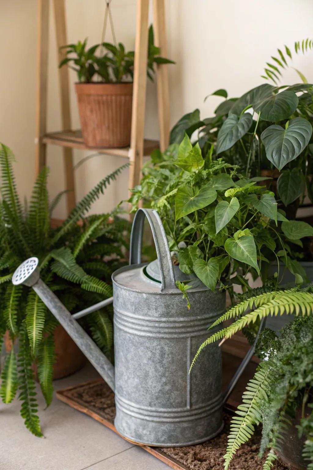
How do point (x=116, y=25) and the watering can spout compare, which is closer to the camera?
The watering can spout, I think.
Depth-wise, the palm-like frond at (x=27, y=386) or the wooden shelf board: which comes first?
The palm-like frond sits closer.
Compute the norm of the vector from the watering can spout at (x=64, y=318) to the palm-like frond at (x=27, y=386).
roughly 0.17 metres
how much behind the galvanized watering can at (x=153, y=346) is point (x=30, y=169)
Point (x=30, y=169) is 0.80 metres farther back.
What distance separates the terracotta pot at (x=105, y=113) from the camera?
1.87 metres, roughly.
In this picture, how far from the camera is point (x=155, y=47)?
1.84 metres, roughly.
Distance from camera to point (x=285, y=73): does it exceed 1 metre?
Yes.
